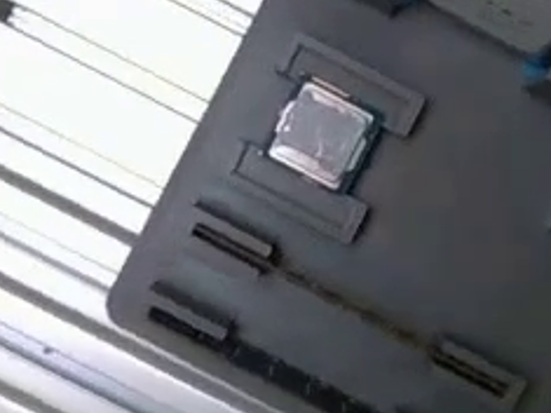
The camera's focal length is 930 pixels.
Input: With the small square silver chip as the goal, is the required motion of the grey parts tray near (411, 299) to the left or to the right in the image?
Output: left
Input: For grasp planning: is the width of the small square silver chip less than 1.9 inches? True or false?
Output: true
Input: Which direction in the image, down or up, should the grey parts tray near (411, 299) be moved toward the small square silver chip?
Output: up
